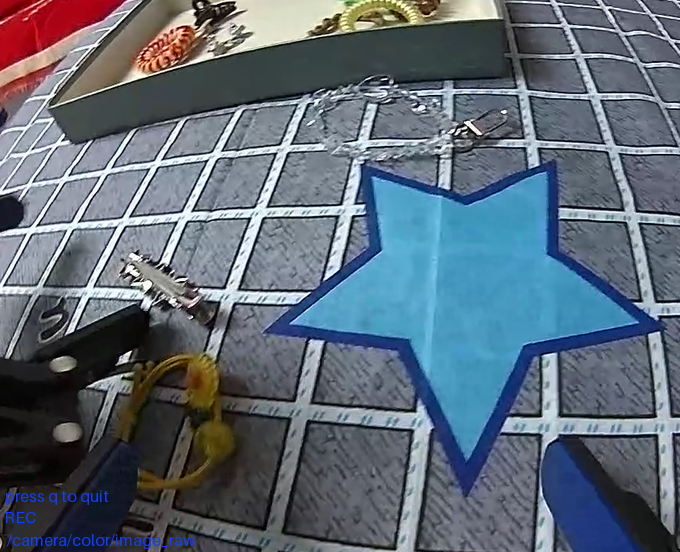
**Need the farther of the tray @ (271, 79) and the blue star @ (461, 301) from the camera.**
the tray

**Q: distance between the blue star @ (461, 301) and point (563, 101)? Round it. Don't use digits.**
five inches

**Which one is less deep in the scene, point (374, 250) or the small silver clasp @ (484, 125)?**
point (374, 250)

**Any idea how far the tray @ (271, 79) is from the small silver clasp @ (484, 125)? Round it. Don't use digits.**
five inches

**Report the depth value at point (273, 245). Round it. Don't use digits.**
eight inches

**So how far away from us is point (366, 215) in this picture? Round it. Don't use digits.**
eight inches

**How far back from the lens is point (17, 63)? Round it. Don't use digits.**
forty-seven inches

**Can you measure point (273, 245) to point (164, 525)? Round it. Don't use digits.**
five inches

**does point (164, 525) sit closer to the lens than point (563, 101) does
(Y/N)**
Y

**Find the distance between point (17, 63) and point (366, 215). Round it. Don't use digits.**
sixty-three inches

